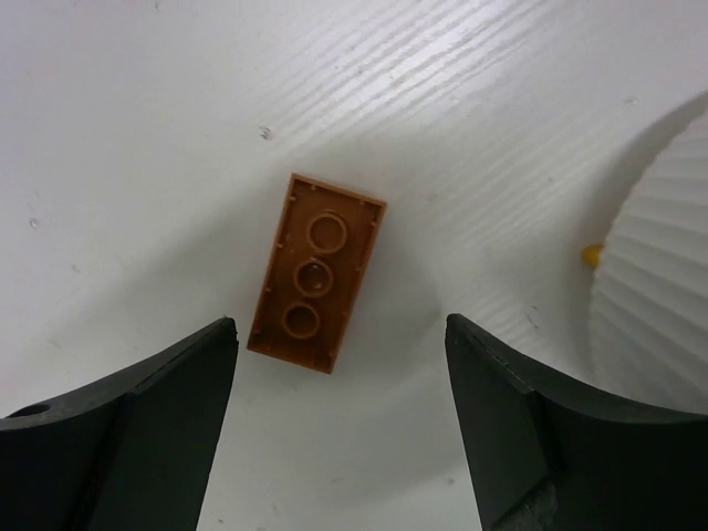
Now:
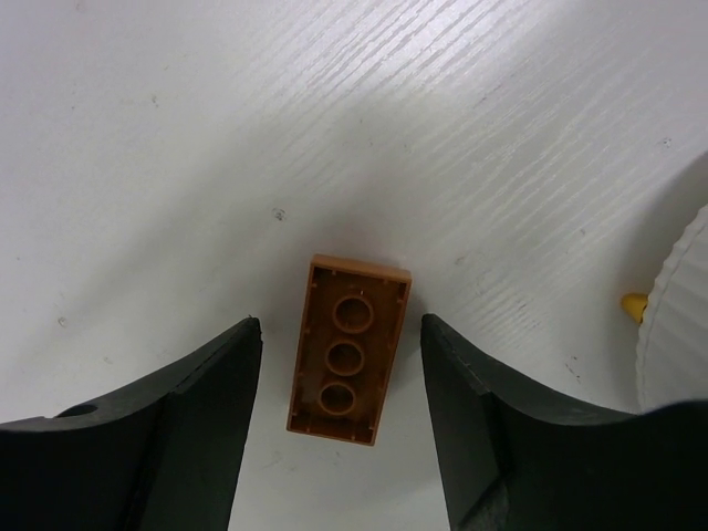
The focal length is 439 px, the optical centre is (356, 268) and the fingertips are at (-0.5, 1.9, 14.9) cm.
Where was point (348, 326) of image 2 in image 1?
[321, 245]
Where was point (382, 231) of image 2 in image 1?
[362, 160]
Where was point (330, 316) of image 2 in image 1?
[304, 233]
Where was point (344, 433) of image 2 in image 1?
[305, 356]
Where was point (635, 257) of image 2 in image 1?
[596, 209]
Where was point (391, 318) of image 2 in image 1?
[362, 240]
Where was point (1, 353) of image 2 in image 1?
out of view
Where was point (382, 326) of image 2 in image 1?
[353, 248]
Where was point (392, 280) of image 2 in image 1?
[368, 201]
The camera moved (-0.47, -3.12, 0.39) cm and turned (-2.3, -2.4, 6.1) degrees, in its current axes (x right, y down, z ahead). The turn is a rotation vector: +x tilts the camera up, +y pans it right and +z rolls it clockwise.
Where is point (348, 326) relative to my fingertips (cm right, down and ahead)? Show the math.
Match in image 1: (321, 245)
Lens distortion: small
With the camera's turn undone = (321, 245) rotated by (2.3, 2.4, -6.1) degrees = (336, 230)
Shift in y = 230 - 326 = -96 px
Pixels from centre = 230 - 268 = -38 px
Depth = (focal length * move down - pixels from centre * move ahead) / shift = (439 * (-3.12) - (-38) * 0.39) / (-96) = (-1369.68 - (-14.82)) / (-96) = -1354.86 / (-96) = 14.1 cm
Right of the camera = (x - centre x) * depth / focal length = (348 - 356) * 14.1 / 439 = -0.3 cm
Down from the camera = (y - centre y) * depth / focal length = (326 - 268) * 14.1 / 439 = 1.9 cm
From the fingertips = (right, down, depth) - fingertips = (-0.3, 1.9, 14.1) - (-0.5, 1.9, 14.9) = (0.2, 0.0, -0.8) cm
Between the fingers? yes
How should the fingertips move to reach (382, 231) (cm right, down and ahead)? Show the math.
Match in image 1: (362, 160)
Lens distortion: small
With the camera's turn undone = (362, 160) rotated by (2.3, 2.4, -6.1) degrees = (368, 140)
Shift in y = 140 - 231 = -91 px
Pixels from centre = 140 - 268 = -128 px
Depth = (focal length * move down - pixels from centre * move ahead) / shift = (439 * (-3.12) - (-128) * 0.39) / (-91) = (-1369.68 - (-49.92)) / (-91) = -1319.76 / (-91) = 14.5 cm
Right of the camera = (x - centre x) * depth / focal length = (382 - 356) * 14.5 / 439 = 0.9 cm
Down from the camera = (y - centre y) * depth / focal length = (231 - 268) * 14.5 / 439 = -1.2 cm
From the fingertips = (right, down, depth) - fingertips = (0.9, -1.2, 14.5) - (-0.5, 1.9, 14.9) = (1.4, -3.1, -0.4) cm
Between the fingers? no
